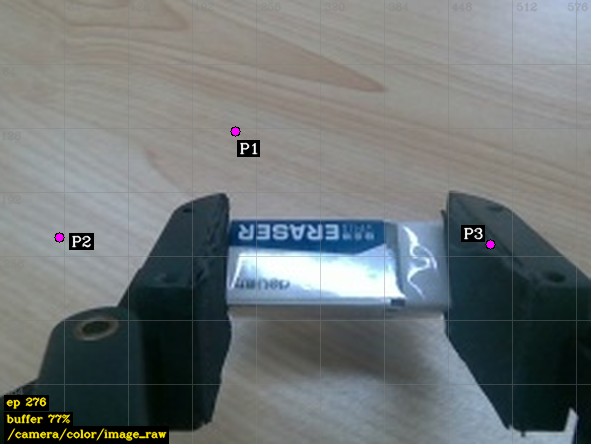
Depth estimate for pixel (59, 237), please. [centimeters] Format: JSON {"value_cm": 14.6}
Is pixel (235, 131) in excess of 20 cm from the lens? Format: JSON {"value": false}
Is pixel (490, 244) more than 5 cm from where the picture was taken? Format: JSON {"value": true}
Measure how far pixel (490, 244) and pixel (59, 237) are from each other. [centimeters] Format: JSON {"value_cm": 11.6}
